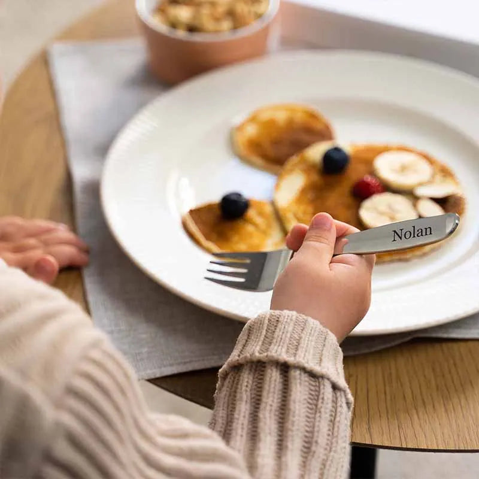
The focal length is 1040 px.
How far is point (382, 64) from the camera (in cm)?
78.7
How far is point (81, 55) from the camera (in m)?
0.851
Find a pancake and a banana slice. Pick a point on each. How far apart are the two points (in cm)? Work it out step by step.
Pancake: pixel (338, 190), depth ≈ 71.7 cm
Banana slice: pixel (386, 209), depth ≈ 69.2 cm
Gap across the image ≈ 3.3 cm
Depth gap = 71.7 - 69.2 = 2.5 cm
Total distance = sqrt(gap across the image^2 + depth gap^2) = sqrt(3.3^2 + 2.5^2) = 4.1 cm
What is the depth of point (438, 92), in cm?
75.8
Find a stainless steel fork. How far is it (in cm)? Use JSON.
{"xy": [350, 243], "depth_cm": 56.2}
